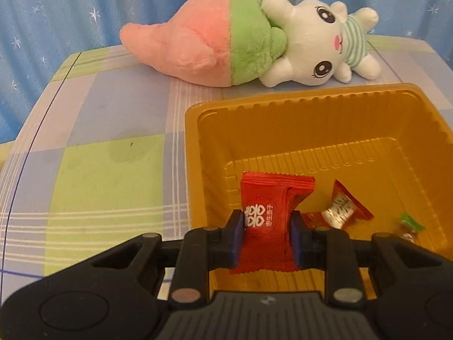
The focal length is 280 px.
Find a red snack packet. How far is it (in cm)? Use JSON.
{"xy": [271, 196], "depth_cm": 15.0}
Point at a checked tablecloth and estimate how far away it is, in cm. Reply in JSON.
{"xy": [101, 174], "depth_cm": 28.3}
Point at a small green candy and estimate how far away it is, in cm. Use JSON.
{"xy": [408, 226], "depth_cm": 24.2}
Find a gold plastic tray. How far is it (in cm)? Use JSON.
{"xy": [300, 100], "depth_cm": 27.6}
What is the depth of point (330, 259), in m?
0.081
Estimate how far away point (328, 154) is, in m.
0.313
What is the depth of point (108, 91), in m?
0.375
